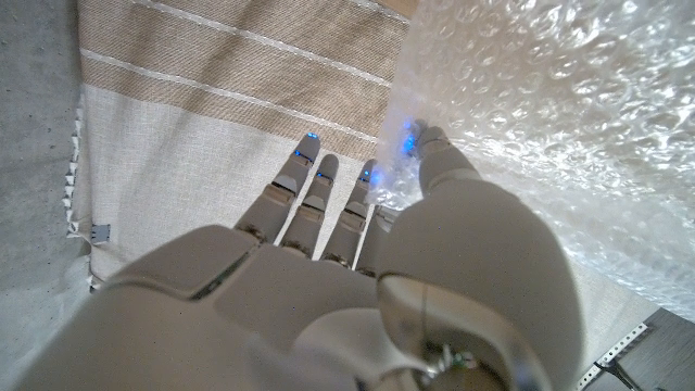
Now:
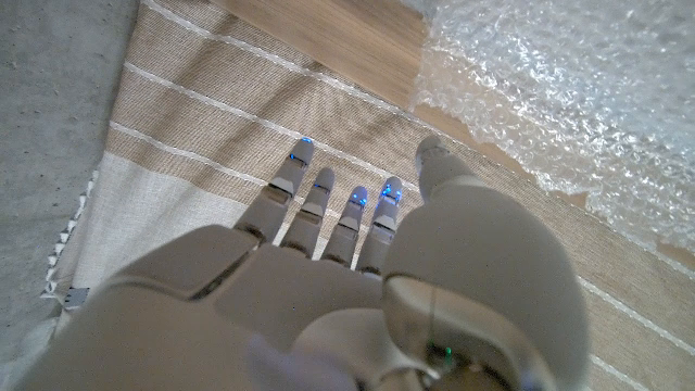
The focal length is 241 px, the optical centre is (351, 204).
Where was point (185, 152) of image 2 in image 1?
[170, 76]
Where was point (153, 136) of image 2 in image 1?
[132, 62]
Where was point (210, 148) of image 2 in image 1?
[194, 69]
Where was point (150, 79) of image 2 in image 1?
out of view
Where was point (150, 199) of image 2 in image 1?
[146, 130]
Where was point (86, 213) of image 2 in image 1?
[83, 154]
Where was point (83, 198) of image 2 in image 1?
[75, 139]
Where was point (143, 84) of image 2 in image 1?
[105, 0]
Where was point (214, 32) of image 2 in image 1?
out of view
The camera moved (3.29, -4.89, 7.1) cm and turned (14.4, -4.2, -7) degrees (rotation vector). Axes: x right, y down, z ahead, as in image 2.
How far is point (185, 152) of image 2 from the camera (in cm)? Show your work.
In image 1: (170, 76)
Lens distortion: small, but non-square pixels can throw off triangulation
Estimated depth ≈ 48.2 cm
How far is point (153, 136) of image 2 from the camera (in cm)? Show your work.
In image 1: (132, 62)
Lens distortion: small, but non-square pixels can throw off triangulation
Estimated depth ≈ 47.7 cm
